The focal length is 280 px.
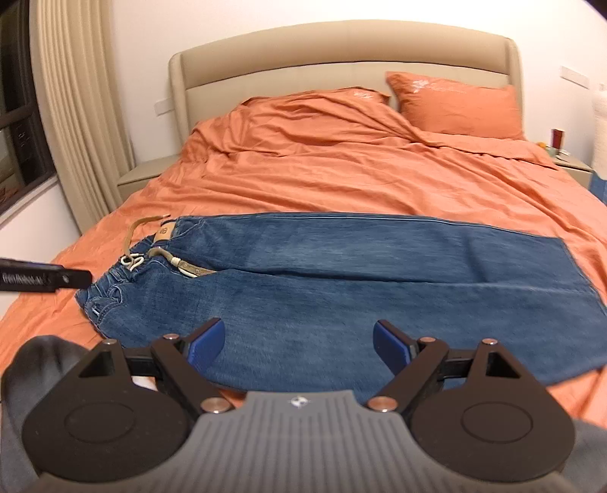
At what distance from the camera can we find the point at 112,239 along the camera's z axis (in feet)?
1.973

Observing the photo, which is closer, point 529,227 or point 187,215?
point 529,227

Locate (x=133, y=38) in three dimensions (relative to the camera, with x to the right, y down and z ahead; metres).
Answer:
(-1.026, -1.318, 1.121)

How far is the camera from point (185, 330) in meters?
0.364

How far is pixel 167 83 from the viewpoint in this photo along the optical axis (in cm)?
132.1

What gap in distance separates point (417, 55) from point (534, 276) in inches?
48.19

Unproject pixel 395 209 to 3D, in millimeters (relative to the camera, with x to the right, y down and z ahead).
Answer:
(199, -95, 575)

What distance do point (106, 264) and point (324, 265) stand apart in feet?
1.537

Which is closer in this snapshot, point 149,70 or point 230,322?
point 230,322

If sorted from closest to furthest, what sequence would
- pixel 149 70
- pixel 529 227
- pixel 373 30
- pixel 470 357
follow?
pixel 470 357
pixel 529 227
pixel 373 30
pixel 149 70

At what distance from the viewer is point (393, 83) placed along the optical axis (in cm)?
108.3

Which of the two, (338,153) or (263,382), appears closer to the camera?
(263,382)

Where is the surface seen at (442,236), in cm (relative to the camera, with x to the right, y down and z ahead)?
(26.2, -3.4, 48.2)

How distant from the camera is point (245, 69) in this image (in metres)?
1.187

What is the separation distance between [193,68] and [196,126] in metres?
0.353

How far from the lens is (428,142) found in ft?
2.903

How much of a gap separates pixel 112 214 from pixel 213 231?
472 mm

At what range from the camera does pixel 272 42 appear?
109.5cm

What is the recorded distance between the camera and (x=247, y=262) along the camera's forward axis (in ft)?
1.594

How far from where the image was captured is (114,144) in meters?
1.365

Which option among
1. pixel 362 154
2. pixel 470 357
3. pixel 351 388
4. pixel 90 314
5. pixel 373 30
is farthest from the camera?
pixel 373 30

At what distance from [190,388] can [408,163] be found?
2.723 feet

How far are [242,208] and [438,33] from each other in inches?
51.16
